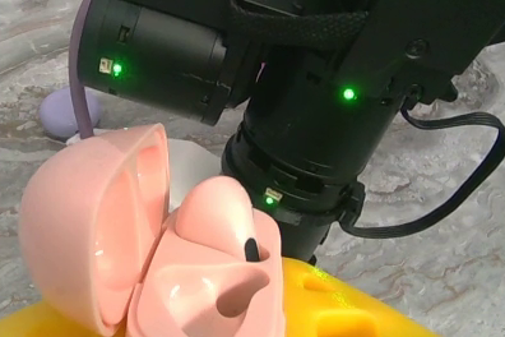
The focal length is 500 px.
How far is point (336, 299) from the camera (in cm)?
7.4
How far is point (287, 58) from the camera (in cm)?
17.9
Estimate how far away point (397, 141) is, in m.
0.441
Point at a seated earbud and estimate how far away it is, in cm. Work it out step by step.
Location: (214, 217)
Opposite edges: (183, 200), (253, 224)
Size in pixels = √((253 - 183)² + (224 - 200)²) = 74 px
Actual size ≈ 1.2 cm
Distance from the camera = focal length × actual size / size in pixels = 500 × 1.2 / 74 = 8.1 cm
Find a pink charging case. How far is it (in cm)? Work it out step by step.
Location: (110, 262)
Opposite edges: (29, 270), (281, 270)
Size in pixels = 281 - 29 = 252 px
Actual size ≈ 3.6 cm
Distance from the camera = focal length × actual size / size in pixels = 500 × 3.6 / 252 = 7.1 cm
